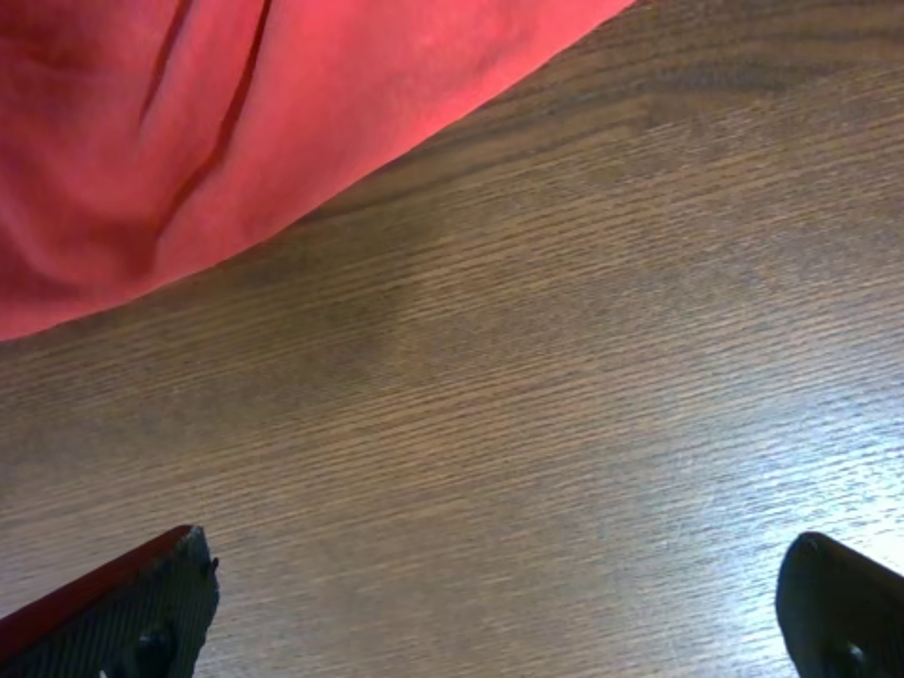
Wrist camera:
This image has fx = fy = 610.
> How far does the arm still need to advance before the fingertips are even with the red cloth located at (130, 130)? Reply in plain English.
The along-axis distance from the fingertips to the red cloth located at (130, 130) works out to 140 mm.
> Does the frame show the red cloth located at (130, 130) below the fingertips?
No.
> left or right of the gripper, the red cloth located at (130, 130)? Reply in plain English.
In the photo, the red cloth located at (130, 130) is found to the left of the gripper.
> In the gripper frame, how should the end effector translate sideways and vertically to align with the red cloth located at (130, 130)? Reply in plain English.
To line the gripper up with the red cloth located at (130, 130) in its own frame, it should move 123 mm to the left and 50 mm up.
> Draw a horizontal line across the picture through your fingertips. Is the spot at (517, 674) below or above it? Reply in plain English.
In the picture, the spot at (517, 674) is below the fingertips.
